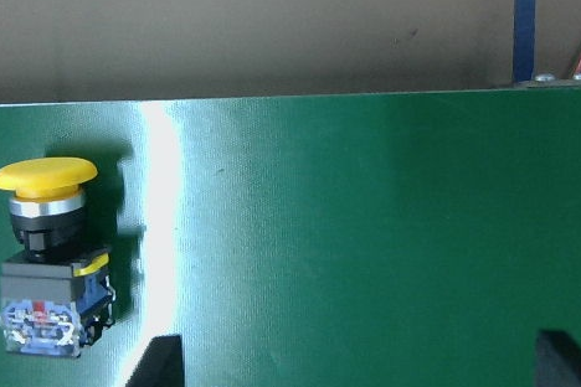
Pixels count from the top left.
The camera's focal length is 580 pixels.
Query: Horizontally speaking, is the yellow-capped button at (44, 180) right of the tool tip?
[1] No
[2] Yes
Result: 1
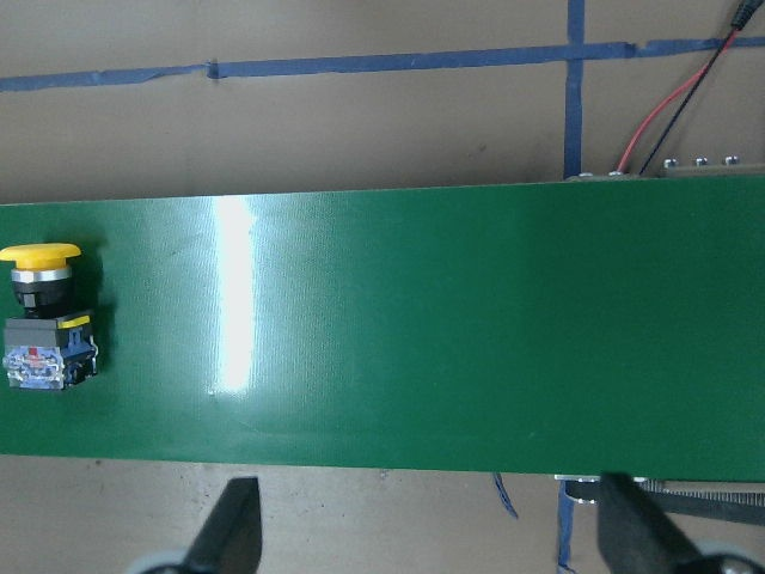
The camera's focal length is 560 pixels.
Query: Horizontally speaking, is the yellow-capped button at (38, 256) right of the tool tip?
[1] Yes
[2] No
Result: 2
